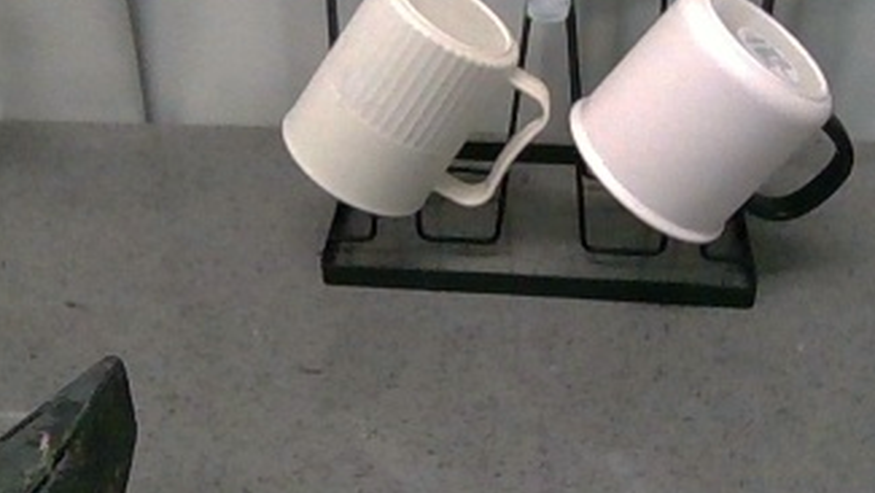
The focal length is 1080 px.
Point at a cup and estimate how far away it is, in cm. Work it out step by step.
Location: (418, 66)
Opposite edges: (358, 205), (488, 10)
Size in the image = sqrt((488 - 358)^2 + (205 - 10)^2) = 234 px
Real size ≈ 11.2 cm
Distance = focal length * real size / size in the image = 1080 * 11.2 / 234 = 51.7 cm
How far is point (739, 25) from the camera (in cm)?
48.7
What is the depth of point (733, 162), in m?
0.473
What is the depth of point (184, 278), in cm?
56.7
